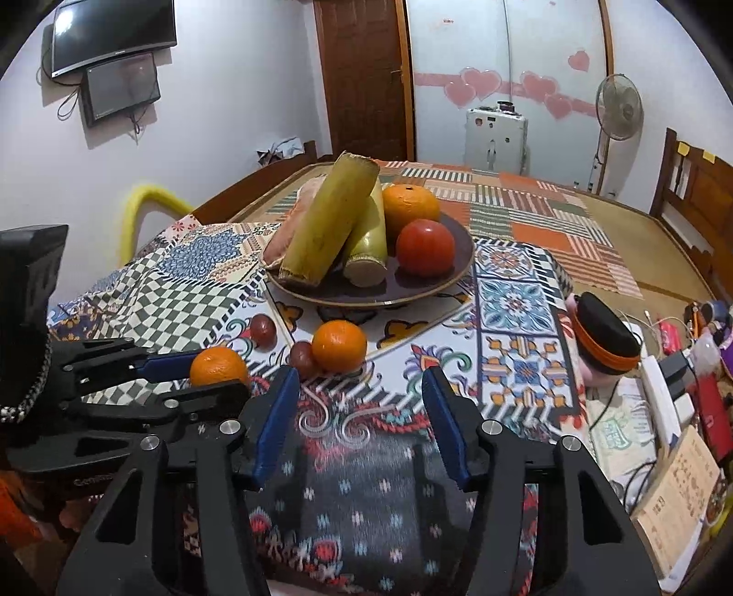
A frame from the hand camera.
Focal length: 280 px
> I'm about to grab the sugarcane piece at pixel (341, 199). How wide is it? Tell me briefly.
roughly 1.4 inches
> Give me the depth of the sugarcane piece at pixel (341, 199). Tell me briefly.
Maybe 7.6 inches.
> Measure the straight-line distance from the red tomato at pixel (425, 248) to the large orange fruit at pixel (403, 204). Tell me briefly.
About 2.4 inches.
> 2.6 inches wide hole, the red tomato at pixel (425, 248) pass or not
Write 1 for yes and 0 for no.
1
